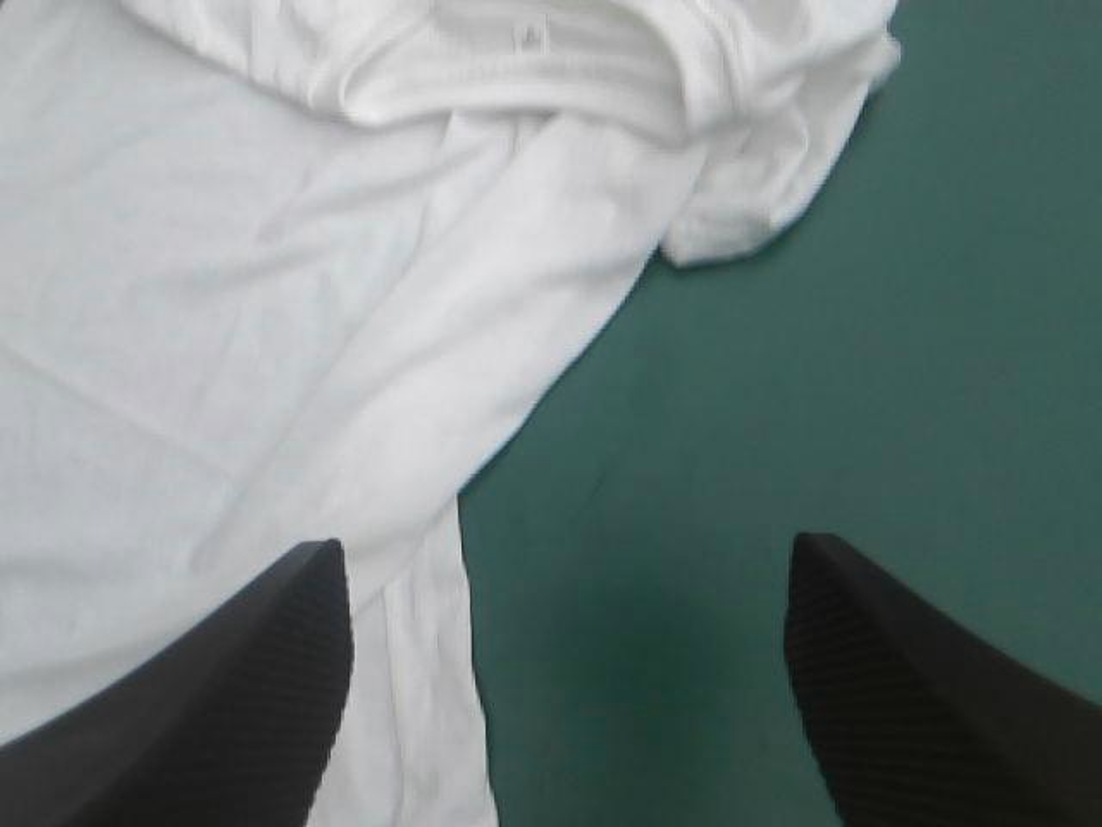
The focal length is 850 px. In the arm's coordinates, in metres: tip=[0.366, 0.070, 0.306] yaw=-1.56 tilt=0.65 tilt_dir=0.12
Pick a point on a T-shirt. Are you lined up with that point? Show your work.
T-shirt: at (259, 309)
Spot straight below the gripper: (597, 614)
Offset right in the image ≈ -0.153 m
Offset up in the image ≈ 0.131 m
Image right, in the arm's axes = (cos(yaw), sin(yaw)) = (cos(-1.56), sin(-1.56)) = (0.011, -1.000)
Image up, in the arm's axes = (-sin(yaw), cos(yaw)) = (1.000, 0.011)
Move = offset right × image right + offset up × image up = -0.153 × (0.011, -1.000) + 0.131 × (1.000, 0.011) = (0.129, 0.154) m
New position = tip + move = (0.366, 0.070) + (0.129, 0.154) = (0.495, 0.224) m
Distance to move = √(0.129² + 0.154²) = 0.201 m
Lined up (within 0.02 m)? 0.201 ≥ 0.02, so no
